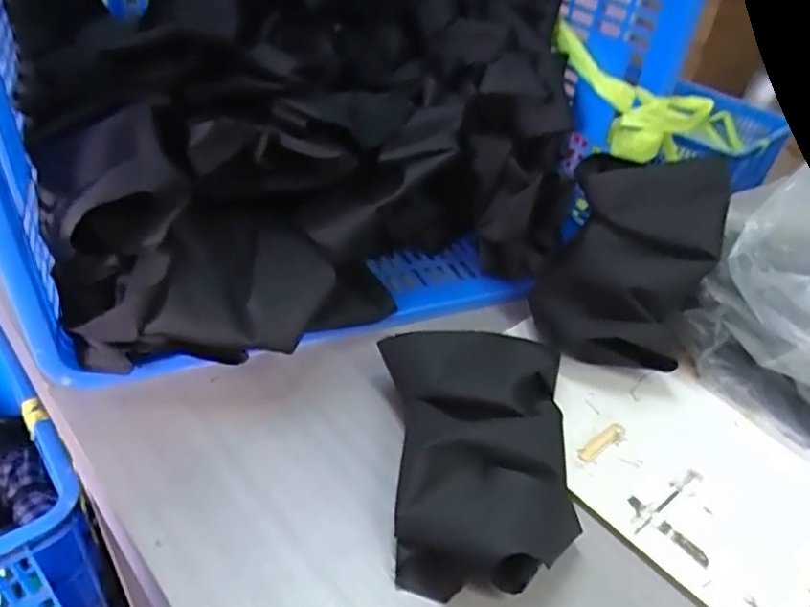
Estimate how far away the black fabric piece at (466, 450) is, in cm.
49.3
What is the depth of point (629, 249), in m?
0.528
